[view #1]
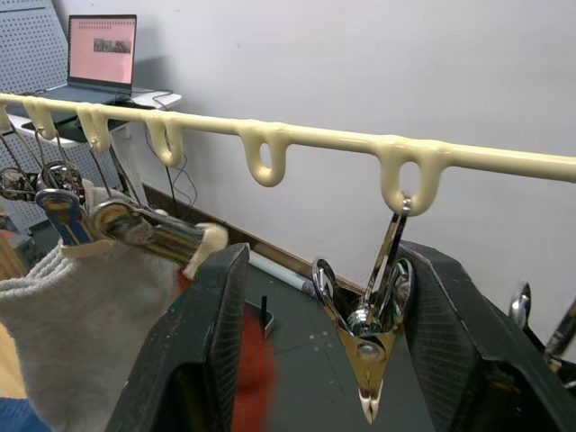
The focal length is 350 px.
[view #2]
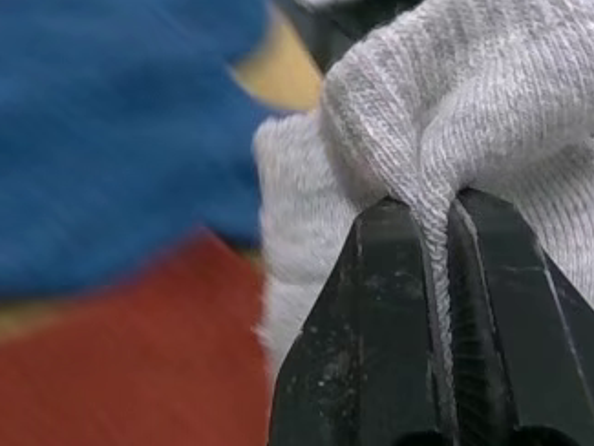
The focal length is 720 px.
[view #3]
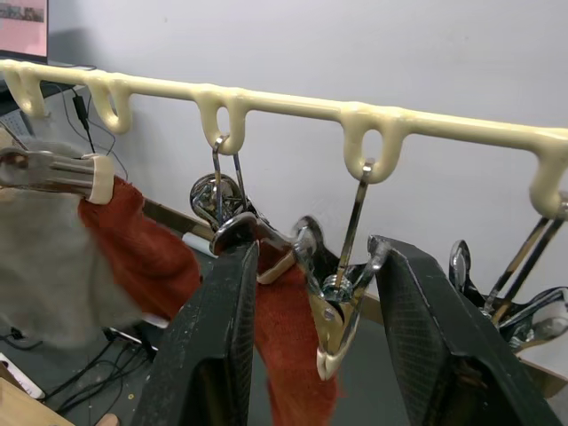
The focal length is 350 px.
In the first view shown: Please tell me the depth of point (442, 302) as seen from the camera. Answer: 71 mm
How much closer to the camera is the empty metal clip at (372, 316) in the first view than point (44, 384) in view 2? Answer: 115 mm
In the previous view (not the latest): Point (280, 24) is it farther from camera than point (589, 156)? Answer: yes
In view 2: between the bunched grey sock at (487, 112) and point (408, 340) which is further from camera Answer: the bunched grey sock at (487, 112)
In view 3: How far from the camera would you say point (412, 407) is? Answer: 74 mm
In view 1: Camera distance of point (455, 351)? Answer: 65 mm
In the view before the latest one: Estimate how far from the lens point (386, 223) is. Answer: 86 mm
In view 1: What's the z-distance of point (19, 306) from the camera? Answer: 155 mm
